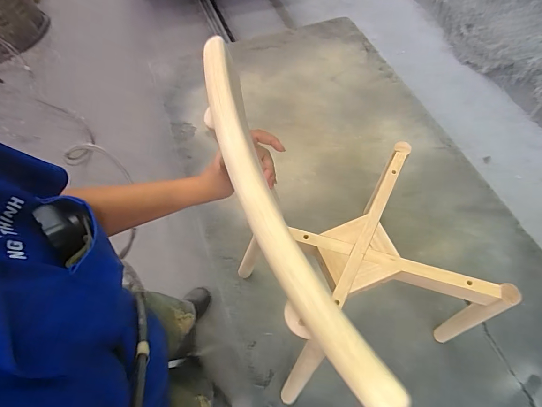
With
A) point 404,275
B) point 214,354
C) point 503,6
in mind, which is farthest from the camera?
point 503,6

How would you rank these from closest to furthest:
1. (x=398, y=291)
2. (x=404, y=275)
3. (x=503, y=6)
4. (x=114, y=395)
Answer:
1. (x=114, y=395)
2. (x=404, y=275)
3. (x=398, y=291)
4. (x=503, y=6)

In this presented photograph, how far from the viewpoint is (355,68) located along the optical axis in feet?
4.84

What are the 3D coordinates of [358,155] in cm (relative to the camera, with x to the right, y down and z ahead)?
(33.1, -18.2, 122.5)

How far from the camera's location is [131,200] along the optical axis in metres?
0.45

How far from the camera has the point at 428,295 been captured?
95.6 cm

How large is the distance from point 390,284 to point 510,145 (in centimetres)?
131.1

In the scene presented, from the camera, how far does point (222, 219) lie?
3.790ft

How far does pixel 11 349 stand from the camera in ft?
0.71

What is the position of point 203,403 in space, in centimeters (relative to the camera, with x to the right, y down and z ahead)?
(-15.5, 46.3, 77.9)

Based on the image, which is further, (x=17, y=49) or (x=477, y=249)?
(x=17, y=49)

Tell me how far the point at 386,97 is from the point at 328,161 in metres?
0.46

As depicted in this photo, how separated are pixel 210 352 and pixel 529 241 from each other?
3.984ft

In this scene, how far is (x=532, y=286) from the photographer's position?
0.96m

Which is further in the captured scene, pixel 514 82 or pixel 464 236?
pixel 514 82

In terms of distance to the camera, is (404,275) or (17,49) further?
(17,49)

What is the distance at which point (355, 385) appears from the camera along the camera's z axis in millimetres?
226

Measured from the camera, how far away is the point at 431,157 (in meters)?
1.23

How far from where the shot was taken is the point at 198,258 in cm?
140.1

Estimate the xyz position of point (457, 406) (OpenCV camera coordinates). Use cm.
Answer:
(49.1, 53.1, 83.8)

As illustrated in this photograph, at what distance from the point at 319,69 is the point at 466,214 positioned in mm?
869

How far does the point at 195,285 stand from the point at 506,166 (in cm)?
169.1

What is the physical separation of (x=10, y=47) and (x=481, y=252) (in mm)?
2525
